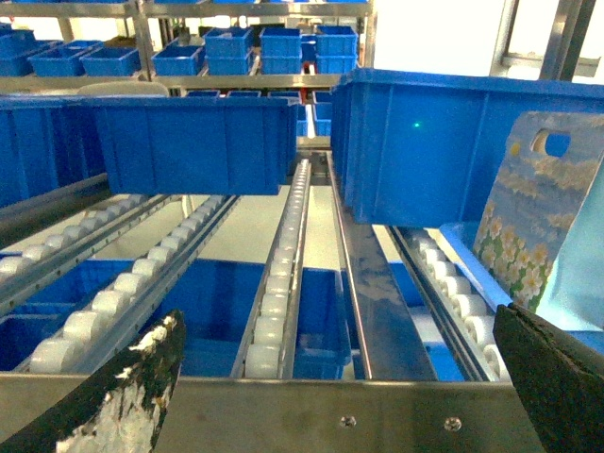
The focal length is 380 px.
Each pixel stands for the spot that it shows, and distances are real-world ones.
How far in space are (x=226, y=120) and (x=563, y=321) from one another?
0.55 meters

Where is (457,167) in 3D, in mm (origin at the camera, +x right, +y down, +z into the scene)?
(165, -76, 423)

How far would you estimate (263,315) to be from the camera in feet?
1.08

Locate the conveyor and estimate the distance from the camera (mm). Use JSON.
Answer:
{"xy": [284, 274], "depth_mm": 399}

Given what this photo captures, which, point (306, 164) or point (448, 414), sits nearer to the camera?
point (448, 414)

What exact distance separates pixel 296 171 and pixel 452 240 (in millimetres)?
549

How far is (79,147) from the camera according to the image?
0.69 meters

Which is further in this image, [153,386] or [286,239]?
[286,239]

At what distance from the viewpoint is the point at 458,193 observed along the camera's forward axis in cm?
43.6

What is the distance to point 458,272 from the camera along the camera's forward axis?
38.3 centimetres

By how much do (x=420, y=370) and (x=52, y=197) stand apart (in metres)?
0.61

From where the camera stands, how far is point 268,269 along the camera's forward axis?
412 mm

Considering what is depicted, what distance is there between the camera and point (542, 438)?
0.278ft

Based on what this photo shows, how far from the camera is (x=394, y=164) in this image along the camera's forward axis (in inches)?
16.77

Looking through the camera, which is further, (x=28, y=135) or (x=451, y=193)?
(x=28, y=135)

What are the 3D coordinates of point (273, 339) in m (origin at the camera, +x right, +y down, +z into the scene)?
(-0.028, 0.082, 0.297)

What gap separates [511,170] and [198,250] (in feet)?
1.35

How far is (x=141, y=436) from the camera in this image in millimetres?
78
